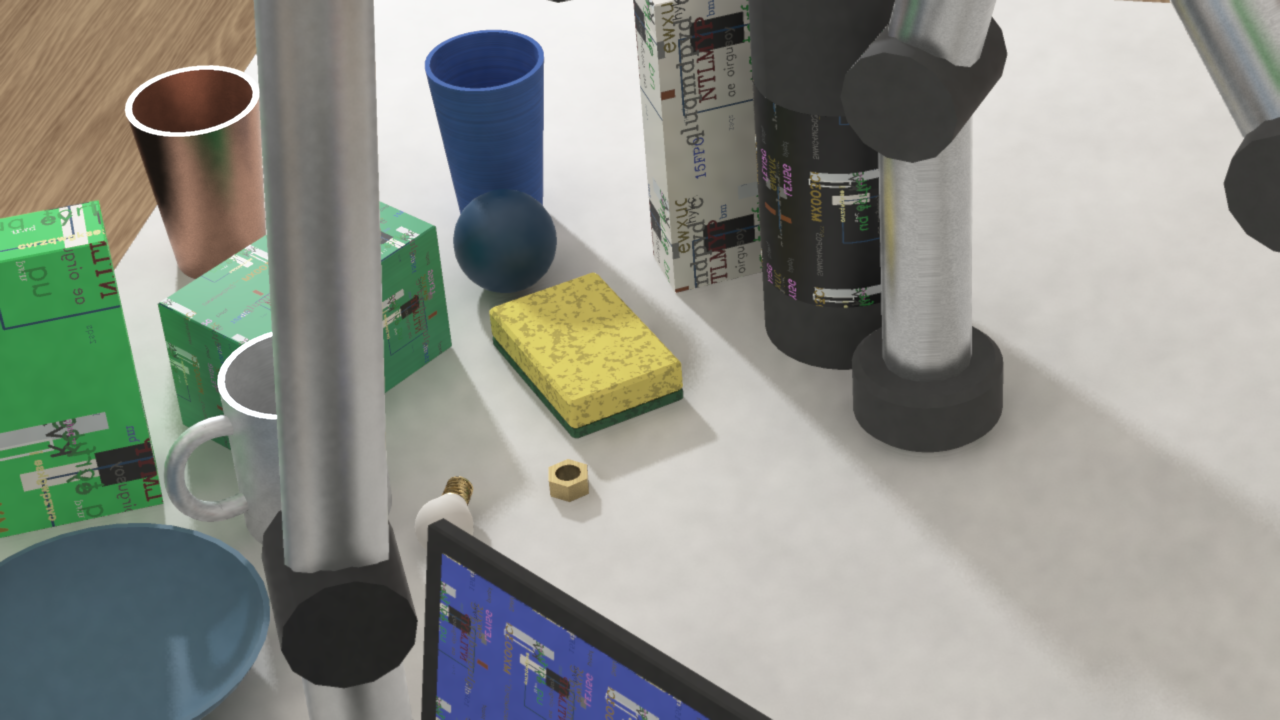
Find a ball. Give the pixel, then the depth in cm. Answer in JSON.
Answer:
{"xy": [505, 241], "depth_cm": 149.6}

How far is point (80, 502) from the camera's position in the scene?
139.2 cm

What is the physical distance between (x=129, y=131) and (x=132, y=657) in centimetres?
229.9

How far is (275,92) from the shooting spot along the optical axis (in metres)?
0.983

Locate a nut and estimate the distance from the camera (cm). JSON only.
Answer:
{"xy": [564, 483], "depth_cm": 138.1}

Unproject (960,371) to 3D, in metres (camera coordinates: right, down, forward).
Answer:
(0.160, 0.006, 1.389)

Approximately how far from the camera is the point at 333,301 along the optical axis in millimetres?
1029

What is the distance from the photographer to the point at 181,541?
4.390ft

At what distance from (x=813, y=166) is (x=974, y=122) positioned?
283mm

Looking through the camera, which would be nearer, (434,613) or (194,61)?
(434,613)

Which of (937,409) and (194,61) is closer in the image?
(937,409)

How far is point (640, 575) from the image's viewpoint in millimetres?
1337

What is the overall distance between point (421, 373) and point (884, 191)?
288mm

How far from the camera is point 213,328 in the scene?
1.389 meters

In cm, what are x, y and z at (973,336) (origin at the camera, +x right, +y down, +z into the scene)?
(16.9, -1.2, 141.4)

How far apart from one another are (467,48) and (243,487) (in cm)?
32.4

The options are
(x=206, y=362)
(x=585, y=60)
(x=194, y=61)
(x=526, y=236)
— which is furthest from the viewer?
(x=194, y=61)

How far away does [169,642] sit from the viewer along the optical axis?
1315mm

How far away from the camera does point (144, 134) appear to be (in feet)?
4.929
